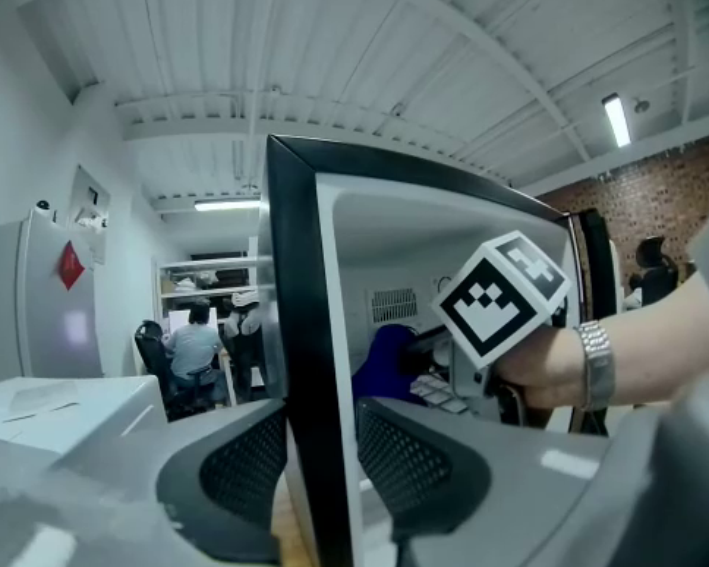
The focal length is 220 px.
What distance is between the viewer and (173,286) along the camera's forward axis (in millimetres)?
2575

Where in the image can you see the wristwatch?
[594, 362]

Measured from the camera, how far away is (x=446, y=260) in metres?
0.42

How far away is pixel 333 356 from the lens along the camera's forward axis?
92 mm

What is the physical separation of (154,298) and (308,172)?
347.1 centimetres

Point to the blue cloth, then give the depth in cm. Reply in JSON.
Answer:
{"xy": [393, 362], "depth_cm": 24.9}

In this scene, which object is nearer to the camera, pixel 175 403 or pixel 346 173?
pixel 346 173

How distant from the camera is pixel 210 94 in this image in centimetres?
128.9

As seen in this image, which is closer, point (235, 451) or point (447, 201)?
point (235, 451)

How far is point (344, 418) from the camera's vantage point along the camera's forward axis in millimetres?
105

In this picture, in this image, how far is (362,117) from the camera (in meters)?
1.99

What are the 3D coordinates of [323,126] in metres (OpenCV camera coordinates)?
(-0.283, -1.646, 2.027)

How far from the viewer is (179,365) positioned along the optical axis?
1738 mm

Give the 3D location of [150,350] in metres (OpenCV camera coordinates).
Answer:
(-1.823, 0.618, 1.445)

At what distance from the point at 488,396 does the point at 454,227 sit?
14.0 cm

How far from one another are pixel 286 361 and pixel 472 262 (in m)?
0.14

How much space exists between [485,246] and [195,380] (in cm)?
252.7

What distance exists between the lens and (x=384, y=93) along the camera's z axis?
1.69m

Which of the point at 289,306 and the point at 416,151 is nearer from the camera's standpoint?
the point at 289,306
